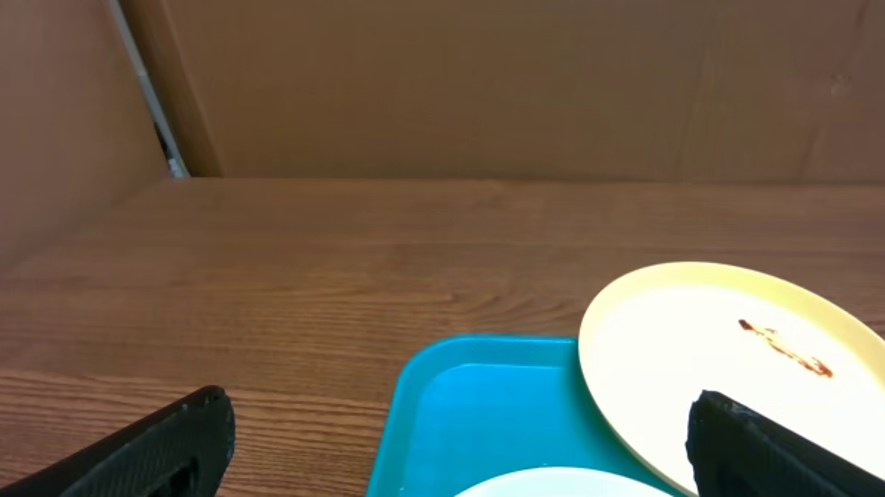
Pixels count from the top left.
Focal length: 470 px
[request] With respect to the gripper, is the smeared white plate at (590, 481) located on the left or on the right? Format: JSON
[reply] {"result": "right"}
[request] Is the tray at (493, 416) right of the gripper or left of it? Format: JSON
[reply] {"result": "right"}
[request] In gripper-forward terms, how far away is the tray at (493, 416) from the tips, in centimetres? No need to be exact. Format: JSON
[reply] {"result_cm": 14}
